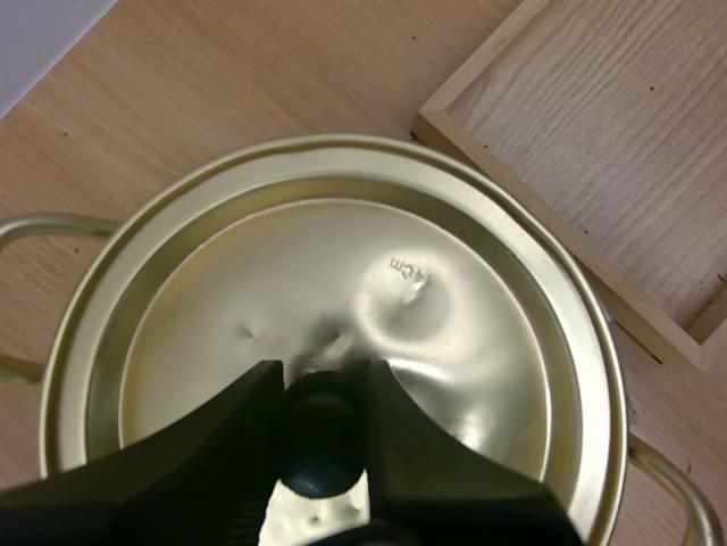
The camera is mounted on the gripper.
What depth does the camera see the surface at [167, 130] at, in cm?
20.6 cm

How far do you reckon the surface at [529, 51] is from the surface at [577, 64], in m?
0.023 m

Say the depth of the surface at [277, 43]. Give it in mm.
209 mm

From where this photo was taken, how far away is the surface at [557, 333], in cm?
13.2 cm

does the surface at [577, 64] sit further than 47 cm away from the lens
No

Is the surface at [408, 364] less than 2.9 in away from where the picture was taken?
No

